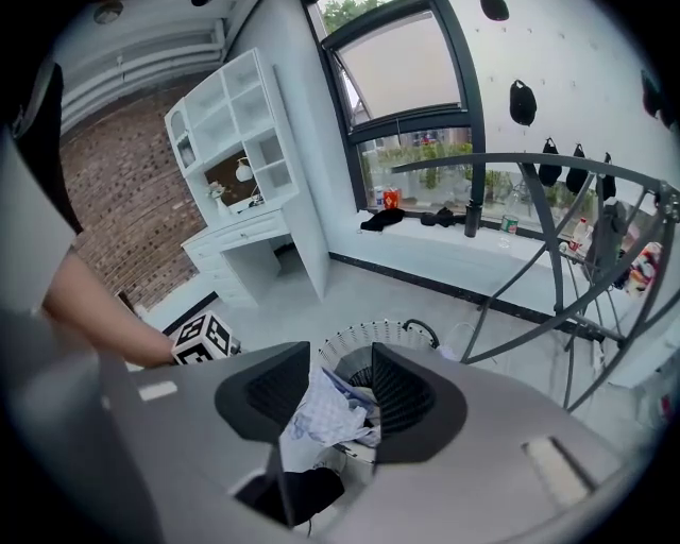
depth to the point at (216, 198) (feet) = 4.0
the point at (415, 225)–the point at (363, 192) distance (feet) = 1.9
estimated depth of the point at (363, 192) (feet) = 4.4
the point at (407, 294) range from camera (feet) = 3.5
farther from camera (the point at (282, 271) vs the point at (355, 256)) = point at (282, 271)
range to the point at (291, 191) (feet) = 3.9
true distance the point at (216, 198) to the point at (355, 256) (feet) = 4.6
